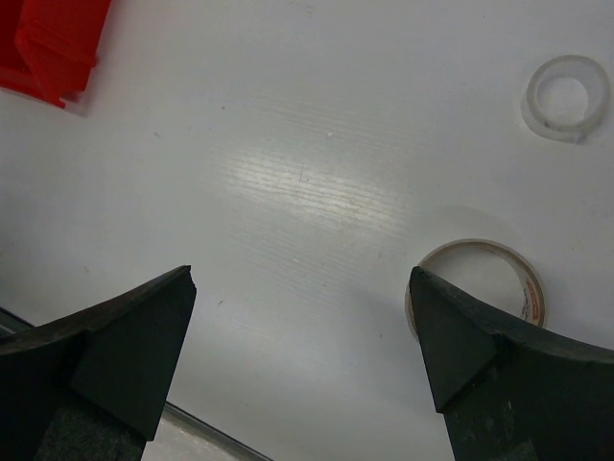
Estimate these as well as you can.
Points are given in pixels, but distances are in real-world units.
Operator: Give me the direct distance from the spot at column 432, row 138 to the spot at column 289, row 223.
Robot: 5.3 inches
Operator: Between the spot at column 222, row 199 and the spot at column 538, row 68, which is further from where the shot was taken?
Robot: the spot at column 222, row 199
Operator: Find the distance between the spot at column 432, row 138 and the camera.
Robot: 11.4 inches
Operator: Please give distance of the spot at column 538, row 68 from the spot at column 222, row 199.
Robot: 10.7 inches
Operator: What's the distance from my viewpoint to the spot at column 463, row 46?
Robot: 11.3 inches
Operator: Estimate the camera's range to the spot at column 116, row 364.
Robot: 3.6 inches
